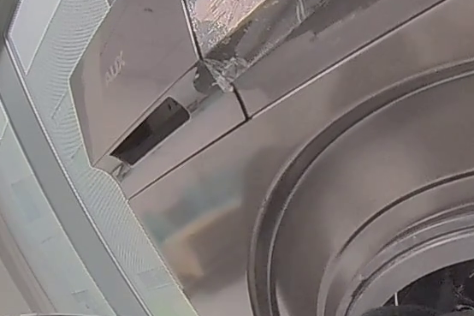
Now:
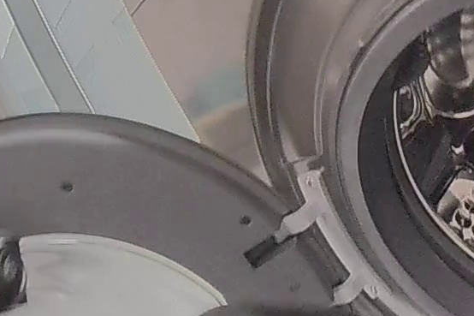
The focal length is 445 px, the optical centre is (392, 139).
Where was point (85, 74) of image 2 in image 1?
[80, 179]
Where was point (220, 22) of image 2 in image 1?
[217, 232]
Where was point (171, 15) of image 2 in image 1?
[167, 212]
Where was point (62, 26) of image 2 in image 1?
[58, 131]
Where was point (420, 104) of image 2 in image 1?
hidden
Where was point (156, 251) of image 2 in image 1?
out of view
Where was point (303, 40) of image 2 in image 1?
[301, 259]
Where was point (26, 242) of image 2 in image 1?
out of view
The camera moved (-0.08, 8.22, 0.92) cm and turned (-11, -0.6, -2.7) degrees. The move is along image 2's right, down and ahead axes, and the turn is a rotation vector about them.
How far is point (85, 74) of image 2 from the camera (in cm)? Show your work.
In image 1: (80, 179)
Lens distortion: too large to triangulate
Estimated depth ≈ 209.5 cm
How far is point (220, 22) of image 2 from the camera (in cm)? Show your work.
In image 1: (217, 232)
Lens distortion: too large to triangulate
Estimated depth ≈ 29.2 cm
